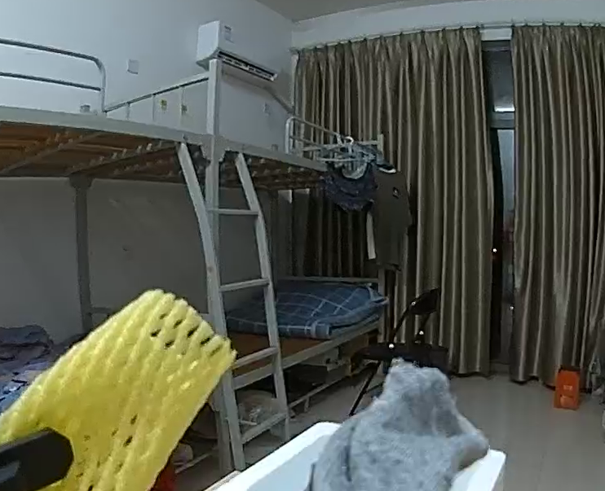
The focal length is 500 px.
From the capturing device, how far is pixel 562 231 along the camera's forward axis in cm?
317.0

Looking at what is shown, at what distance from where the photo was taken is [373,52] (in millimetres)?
3970

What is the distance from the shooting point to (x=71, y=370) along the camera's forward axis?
0.522 ft

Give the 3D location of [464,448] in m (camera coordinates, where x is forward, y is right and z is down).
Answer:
(0.092, 0.033, 0.040)

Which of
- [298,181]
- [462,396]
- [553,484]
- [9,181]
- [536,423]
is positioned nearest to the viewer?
[553,484]

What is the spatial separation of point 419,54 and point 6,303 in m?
3.372

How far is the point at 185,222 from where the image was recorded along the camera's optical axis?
10.837 feet

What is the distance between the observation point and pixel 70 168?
2326mm

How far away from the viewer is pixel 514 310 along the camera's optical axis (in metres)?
3.400

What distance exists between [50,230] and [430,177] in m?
2.669

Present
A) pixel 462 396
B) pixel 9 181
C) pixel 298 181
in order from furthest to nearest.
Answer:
pixel 298 181 → pixel 462 396 → pixel 9 181

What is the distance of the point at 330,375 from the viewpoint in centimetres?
324.0

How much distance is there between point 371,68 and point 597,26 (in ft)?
6.079

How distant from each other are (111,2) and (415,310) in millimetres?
2641

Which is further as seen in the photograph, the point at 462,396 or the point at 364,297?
the point at 364,297

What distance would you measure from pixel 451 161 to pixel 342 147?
0.970 m

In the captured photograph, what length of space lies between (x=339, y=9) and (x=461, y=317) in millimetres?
2859

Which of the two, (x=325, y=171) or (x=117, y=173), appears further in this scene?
(x=325, y=171)

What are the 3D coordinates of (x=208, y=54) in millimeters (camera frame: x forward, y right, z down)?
(3323, -671, -1372)

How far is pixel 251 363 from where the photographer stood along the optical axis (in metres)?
2.175

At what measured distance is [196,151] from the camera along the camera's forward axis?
206.1 centimetres

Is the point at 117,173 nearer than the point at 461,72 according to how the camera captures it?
Yes

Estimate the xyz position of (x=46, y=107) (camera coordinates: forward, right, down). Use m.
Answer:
(2.404, -1.382, -0.806)
